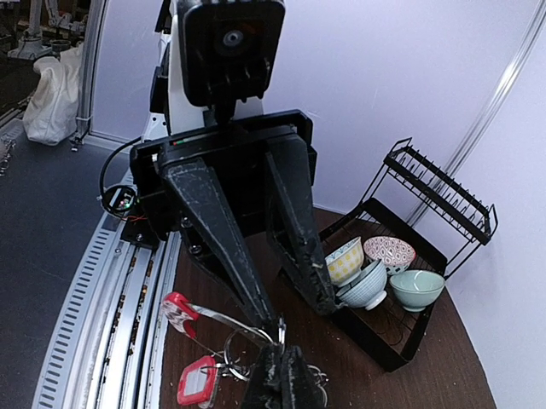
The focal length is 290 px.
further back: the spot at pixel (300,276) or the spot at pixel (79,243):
spot at pixel (79,243)
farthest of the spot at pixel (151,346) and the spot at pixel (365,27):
spot at pixel (365,27)
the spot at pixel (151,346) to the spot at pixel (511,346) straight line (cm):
73.5
